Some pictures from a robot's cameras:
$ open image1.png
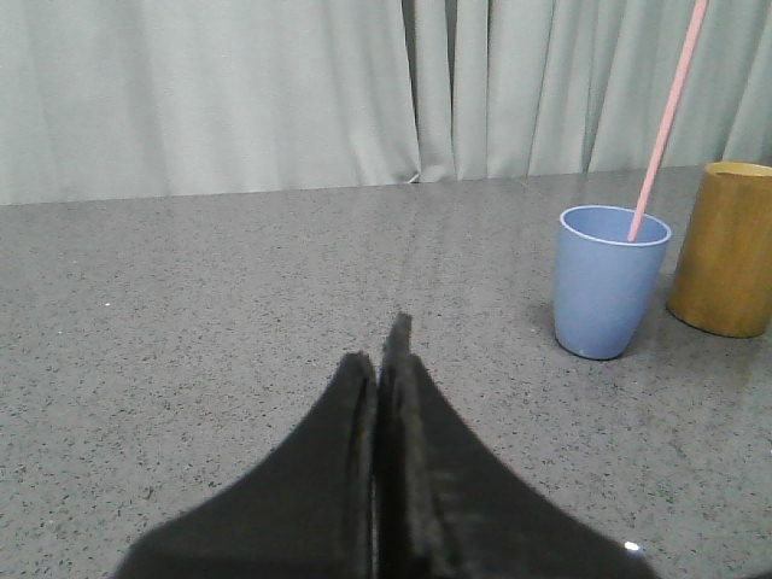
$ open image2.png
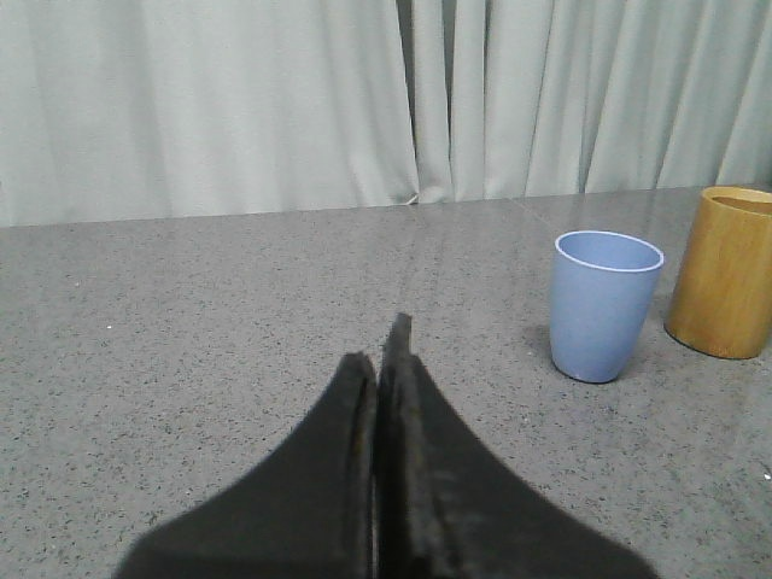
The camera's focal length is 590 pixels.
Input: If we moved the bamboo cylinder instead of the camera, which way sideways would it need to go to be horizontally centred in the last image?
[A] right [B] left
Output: B
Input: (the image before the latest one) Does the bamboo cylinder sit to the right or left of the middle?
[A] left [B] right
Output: B
